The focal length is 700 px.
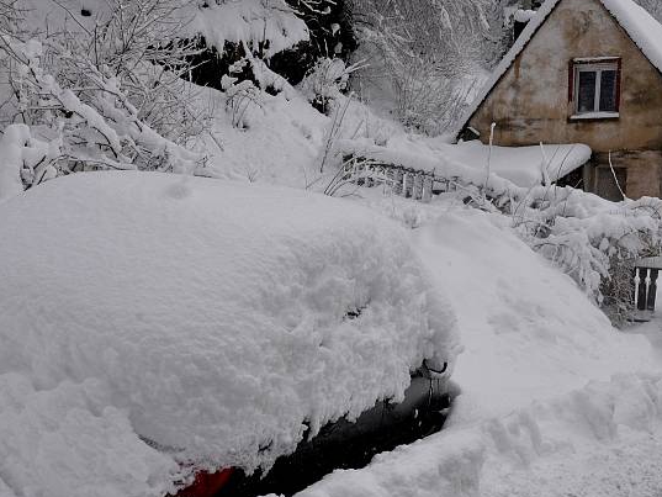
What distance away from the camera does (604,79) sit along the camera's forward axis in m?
16.9

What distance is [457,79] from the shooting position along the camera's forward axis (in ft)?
70.7

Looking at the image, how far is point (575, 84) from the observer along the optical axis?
17155 mm

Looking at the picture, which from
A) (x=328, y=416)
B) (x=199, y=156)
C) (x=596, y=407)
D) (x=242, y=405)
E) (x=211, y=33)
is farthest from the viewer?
(x=211, y=33)

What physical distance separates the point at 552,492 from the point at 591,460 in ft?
2.18

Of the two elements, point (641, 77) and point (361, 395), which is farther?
point (641, 77)

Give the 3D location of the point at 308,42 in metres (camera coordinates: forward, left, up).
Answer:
(17.41, 0.53, 5.02)

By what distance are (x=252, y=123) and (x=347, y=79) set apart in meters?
3.99

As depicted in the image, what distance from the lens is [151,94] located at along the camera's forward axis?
9.61 metres

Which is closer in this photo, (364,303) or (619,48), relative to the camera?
(364,303)

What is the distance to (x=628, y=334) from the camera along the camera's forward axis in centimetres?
824

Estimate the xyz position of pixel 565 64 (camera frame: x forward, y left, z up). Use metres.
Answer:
(17.15, -5.77, 4.52)

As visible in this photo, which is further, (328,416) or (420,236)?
(420,236)

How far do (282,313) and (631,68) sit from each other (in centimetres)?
1612

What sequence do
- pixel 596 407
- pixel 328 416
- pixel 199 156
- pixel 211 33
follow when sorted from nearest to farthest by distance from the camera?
pixel 328 416
pixel 596 407
pixel 199 156
pixel 211 33

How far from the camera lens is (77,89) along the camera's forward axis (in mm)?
8777

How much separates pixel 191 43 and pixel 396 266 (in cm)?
915

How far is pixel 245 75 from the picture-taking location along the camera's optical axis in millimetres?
15592

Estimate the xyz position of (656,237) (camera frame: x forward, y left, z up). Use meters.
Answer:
(8.59, -4.07, 0.14)

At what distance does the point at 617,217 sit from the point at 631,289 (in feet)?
3.27

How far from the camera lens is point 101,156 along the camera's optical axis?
26.9ft

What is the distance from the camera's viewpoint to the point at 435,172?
13.4 meters

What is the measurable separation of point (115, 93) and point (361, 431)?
21.0 ft
